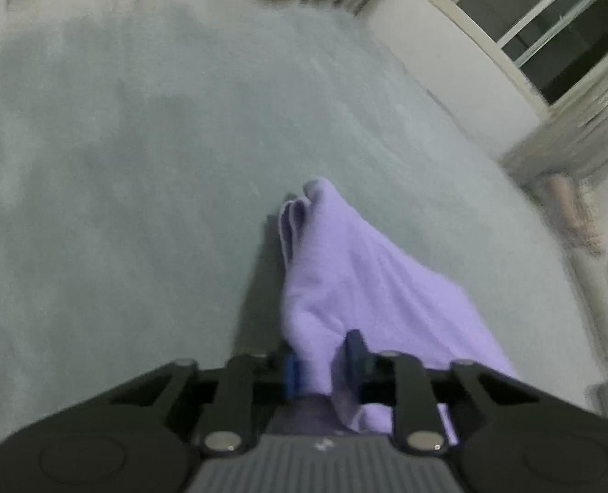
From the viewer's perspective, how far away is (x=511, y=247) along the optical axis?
0.54 metres

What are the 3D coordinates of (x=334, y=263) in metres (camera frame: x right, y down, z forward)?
(0.015, 0.008, 0.166)

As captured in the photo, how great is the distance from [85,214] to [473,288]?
333mm

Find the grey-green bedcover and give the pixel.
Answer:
(132,172)

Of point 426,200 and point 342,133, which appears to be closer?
point 342,133

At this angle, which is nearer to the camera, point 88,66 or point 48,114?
point 48,114

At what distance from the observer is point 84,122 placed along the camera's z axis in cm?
13.7

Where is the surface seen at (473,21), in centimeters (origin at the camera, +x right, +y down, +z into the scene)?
(108.9, -151.3, 171.3)

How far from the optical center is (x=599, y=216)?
1824mm

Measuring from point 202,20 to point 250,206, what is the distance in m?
0.24

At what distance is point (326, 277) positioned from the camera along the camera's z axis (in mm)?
156

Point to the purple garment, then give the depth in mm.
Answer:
(363,283), 177 mm

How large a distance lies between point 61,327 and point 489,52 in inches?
100.22

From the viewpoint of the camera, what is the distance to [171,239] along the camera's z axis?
0.14 metres

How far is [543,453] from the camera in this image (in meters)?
0.04

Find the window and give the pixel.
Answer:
(533, 16)

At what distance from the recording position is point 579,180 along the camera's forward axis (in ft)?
5.75

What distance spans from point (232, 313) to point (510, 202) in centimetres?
91.1

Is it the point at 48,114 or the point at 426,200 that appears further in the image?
the point at 426,200

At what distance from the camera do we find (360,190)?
28.1 cm
